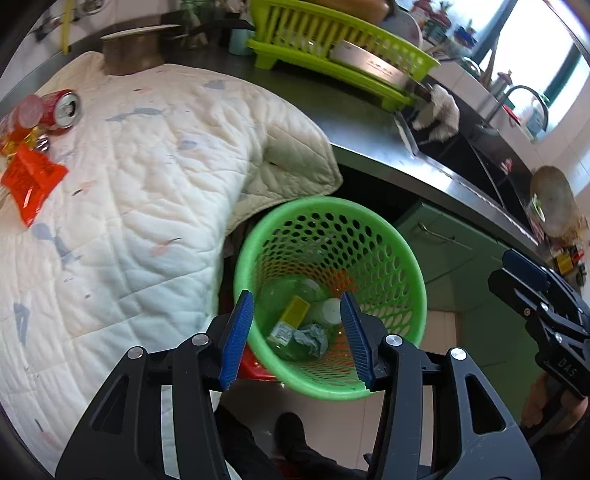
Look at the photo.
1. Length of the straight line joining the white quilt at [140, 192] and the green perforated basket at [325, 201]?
about 24 cm
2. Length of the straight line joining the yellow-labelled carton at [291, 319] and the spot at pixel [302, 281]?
about 10 cm
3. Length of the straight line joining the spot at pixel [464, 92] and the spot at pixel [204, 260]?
about 96 cm
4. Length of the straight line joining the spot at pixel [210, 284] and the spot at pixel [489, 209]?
about 59 cm
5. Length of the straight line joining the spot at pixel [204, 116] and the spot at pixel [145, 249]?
about 18 cm
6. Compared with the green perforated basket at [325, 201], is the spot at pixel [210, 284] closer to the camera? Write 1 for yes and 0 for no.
1
